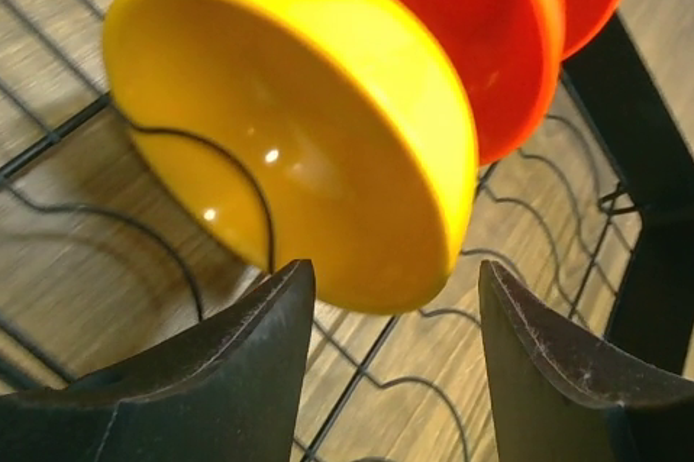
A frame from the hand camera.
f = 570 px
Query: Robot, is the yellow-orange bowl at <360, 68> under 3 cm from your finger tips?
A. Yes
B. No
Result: B
